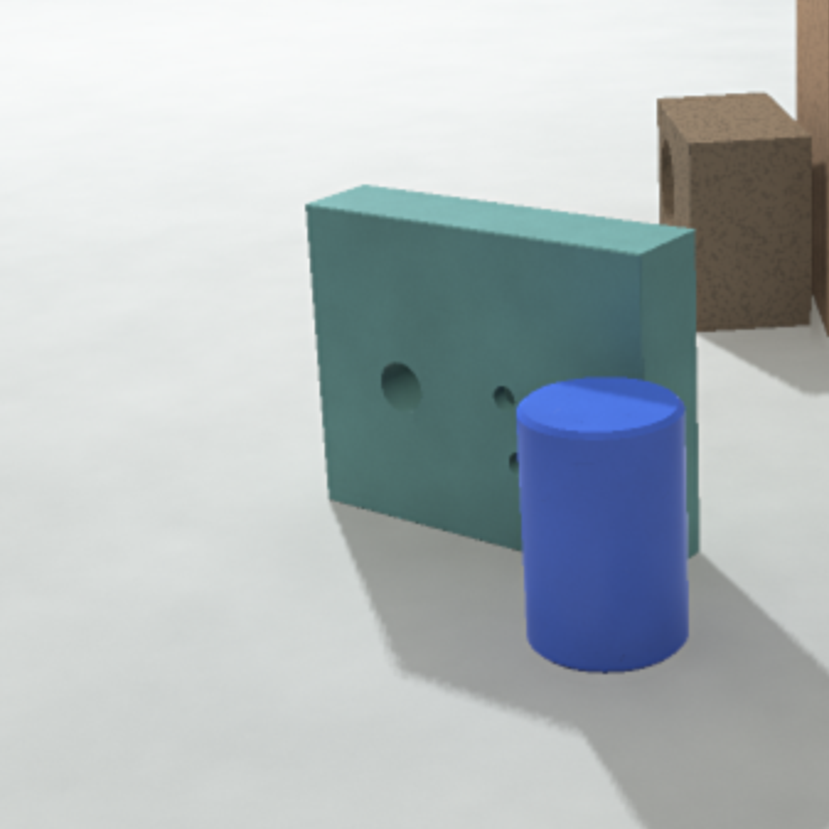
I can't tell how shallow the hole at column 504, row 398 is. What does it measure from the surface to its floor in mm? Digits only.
5
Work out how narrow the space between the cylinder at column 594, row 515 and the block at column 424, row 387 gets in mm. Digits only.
9
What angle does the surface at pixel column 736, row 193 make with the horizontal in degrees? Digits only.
90
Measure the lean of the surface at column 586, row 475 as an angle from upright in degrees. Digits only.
0
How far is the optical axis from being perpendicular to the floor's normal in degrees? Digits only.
20
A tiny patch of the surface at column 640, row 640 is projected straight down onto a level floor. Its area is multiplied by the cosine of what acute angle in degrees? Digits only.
90
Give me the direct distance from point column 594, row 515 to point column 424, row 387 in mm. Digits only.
98
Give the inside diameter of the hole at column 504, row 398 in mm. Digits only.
7
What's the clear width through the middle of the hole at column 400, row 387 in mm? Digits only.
15
